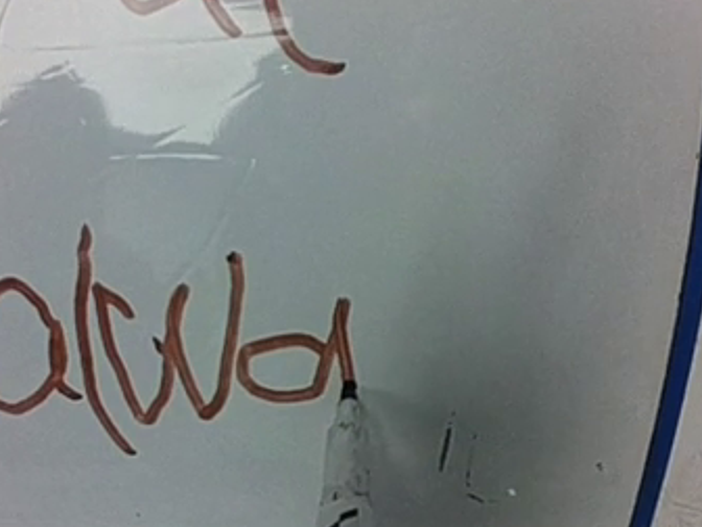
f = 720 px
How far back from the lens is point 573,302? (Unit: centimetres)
Maybe 13.9cm.

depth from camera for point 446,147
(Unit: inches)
The depth is 5.1in.

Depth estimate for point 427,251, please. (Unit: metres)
0.136m, roughly.

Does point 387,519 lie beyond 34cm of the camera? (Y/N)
N.

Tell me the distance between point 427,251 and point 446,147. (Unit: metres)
roughly 0.020m

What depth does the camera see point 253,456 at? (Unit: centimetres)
15.1cm from the camera.

